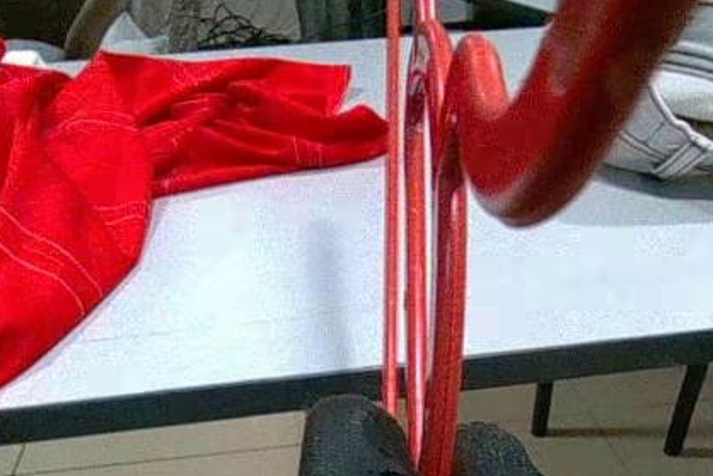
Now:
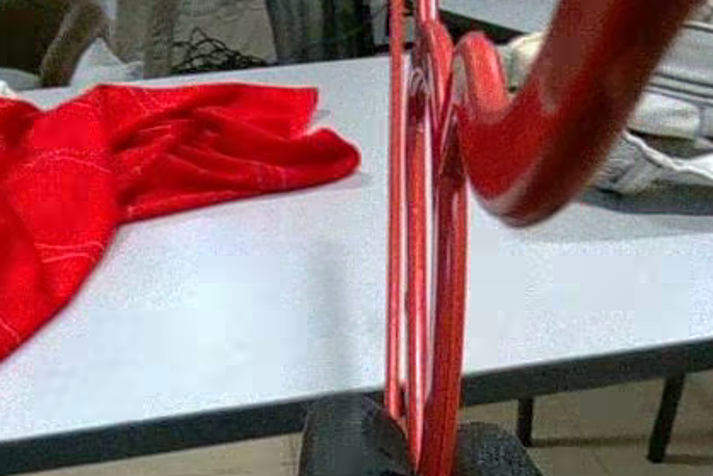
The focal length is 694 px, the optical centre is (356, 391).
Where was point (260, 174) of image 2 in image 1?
[298, 150]
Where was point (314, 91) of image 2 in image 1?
[347, 68]
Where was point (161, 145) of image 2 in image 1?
[197, 118]
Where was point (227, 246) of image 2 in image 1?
[265, 220]
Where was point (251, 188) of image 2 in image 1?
[289, 164]
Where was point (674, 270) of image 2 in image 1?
out of view
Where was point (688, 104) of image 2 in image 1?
out of view
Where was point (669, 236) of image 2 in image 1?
[710, 222]
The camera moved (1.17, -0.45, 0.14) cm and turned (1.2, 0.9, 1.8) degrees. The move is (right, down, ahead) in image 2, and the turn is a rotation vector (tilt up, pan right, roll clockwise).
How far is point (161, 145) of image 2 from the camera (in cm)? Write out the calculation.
Same point in image 1: (197, 118)
Lens distortion: small
Without the rotation = (197, 118) rotated by (-1.2, -0.9, -1.8) degrees = (179, 139)
Parallax in x = 179 − 161 = 18 px
Pixels from centre = 179 − 356 = -177 px
Depth = (focal length × move right − pixels from centre × move ahead) / parallax = (694 × 1.17 − (-177) × 0.14) / 18 = (811.98 − (-24.78)) / 18 = 836.76 / 18 = 46.5 cm
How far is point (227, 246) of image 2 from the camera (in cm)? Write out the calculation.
Same point in image 1: (265, 220)
Lens distortion: small
Without the rotation = (265, 220) rotated by (-1.2, -0.9, -1.8) degrees = (249, 238)
Parallax in x = 249 − 227 = 22 px
Pixels from centre = 249 − 356 = -107 px
Depth = (focal length × move right − pixels from centre × move ahead) / parallax = (694 × 1.17 − (-107) × 0.14) / 22 = (811.98 − (-14.98)) / 22 = 826.96 / 22 = 37.6 cm
